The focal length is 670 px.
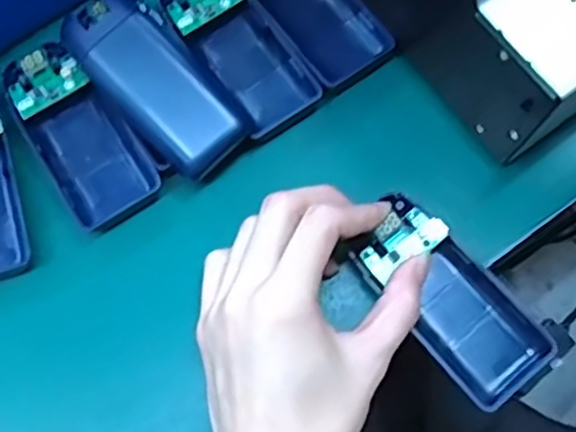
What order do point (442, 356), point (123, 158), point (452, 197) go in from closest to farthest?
point (442, 356) < point (123, 158) < point (452, 197)

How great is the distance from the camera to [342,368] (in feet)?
0.888

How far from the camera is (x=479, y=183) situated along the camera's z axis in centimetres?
36.9

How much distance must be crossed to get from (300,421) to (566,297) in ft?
3.060

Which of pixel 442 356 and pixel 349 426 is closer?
pixel 349 426

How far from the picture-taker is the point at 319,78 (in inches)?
13.41

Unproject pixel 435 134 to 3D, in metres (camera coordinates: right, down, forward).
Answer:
(0.081, -0.044, 0.367)

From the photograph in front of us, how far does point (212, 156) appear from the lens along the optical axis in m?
0.328

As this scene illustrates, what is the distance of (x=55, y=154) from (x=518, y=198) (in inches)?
9.77

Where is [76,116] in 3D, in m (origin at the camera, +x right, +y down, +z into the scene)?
(-0.111, -0.052, 0.349)

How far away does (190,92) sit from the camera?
0.329 m

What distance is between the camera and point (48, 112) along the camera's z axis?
345 mm

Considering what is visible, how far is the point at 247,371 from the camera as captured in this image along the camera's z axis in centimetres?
26.7

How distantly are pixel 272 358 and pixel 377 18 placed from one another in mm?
191

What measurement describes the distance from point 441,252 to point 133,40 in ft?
0.599

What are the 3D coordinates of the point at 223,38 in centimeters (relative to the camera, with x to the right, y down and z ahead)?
(-3.5, -9.7, 36.5)

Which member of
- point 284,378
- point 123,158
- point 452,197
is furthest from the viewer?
point 452,197

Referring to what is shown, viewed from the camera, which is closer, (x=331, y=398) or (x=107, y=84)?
(x=331, y=398)

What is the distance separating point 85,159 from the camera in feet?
1.133

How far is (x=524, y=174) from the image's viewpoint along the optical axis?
0.367 meters

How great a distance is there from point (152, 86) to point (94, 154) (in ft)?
0.161

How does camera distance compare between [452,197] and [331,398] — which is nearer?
[331,398]

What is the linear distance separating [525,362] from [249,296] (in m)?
0.130
